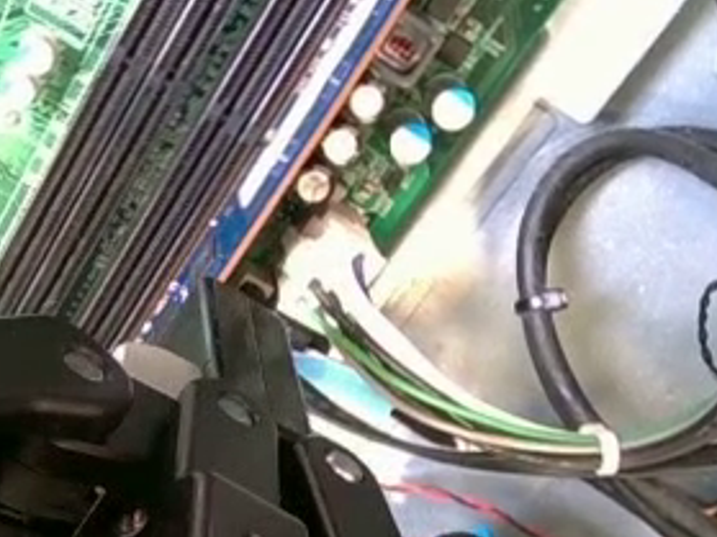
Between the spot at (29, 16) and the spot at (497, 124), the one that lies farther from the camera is the spot at (497, 124).
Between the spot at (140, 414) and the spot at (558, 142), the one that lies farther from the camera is the spot at (558, 142).
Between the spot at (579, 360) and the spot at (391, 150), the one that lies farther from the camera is the spot at (579, 360).
